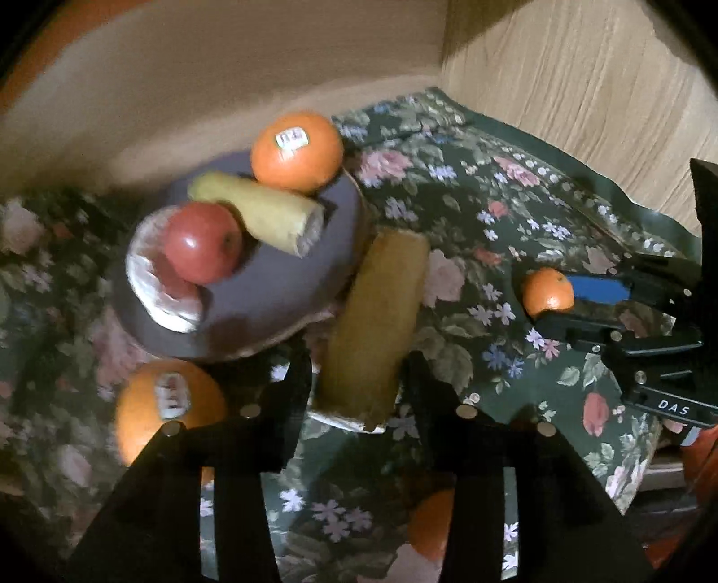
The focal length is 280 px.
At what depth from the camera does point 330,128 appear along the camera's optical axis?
0.530ft

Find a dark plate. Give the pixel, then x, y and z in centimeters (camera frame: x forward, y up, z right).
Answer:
(269, 304), at (15.0, -0.8, -5.1)

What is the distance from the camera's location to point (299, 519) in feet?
0.313

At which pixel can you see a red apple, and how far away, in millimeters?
(201, 250), 130 millimeters

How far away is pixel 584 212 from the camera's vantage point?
0.719 ft

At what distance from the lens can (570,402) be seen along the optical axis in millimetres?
120

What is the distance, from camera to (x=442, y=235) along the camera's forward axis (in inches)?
7.40

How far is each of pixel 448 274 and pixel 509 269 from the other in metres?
0.049

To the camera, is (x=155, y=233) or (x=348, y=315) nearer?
(x=348, y=315)

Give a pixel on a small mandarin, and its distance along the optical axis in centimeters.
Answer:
[547,291], 12.5 centimeters

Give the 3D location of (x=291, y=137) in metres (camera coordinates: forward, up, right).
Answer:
(0.150, 0.095, -0.042)

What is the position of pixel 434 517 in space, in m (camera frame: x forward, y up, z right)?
(0.080, -0.092, 0.030)

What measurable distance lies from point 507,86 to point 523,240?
0.222 meters

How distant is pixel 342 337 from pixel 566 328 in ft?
0.389

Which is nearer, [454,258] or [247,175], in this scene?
[454,258]

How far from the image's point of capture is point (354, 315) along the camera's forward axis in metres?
0.129

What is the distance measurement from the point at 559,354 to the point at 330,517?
160mm

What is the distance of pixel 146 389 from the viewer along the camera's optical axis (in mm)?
74

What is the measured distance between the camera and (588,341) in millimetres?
103

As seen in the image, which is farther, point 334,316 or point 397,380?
point 334,316
